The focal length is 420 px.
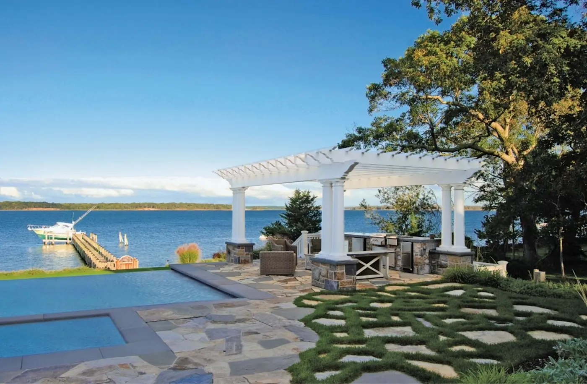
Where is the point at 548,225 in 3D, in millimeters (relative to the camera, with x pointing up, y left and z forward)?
(-1013, -7607, 12609)

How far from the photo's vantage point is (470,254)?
1038 cm

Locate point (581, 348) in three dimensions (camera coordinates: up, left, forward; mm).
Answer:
(-1453, -2675, 3930)

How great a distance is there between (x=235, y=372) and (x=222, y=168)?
9.45 m

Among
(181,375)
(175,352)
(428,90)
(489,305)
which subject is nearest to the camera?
(181,375)

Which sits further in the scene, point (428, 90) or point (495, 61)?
point (428, 90)

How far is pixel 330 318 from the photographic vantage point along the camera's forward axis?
5.99 metres

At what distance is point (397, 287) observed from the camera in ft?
28.1

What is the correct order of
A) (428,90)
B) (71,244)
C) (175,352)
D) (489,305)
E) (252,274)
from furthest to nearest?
(71,244), (428,90), (252,274), (489,305), (175,352)

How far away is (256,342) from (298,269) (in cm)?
651

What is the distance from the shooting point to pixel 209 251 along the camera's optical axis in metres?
34.9

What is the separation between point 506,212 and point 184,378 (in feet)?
39.8

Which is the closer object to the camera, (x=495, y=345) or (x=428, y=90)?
(x=495, y=345)

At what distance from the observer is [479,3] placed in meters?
7.73

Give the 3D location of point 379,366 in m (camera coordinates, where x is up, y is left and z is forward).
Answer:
(-1.65, -0.81, 4.00)

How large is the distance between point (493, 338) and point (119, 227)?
69.1m

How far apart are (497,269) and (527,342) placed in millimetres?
5537

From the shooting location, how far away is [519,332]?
5.20 m

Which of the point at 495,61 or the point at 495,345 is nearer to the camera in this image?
the point at 495,345

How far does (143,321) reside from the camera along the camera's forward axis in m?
5.95

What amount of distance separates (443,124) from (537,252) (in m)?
9.73

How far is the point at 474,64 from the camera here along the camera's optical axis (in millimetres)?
6379

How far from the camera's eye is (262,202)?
177ft
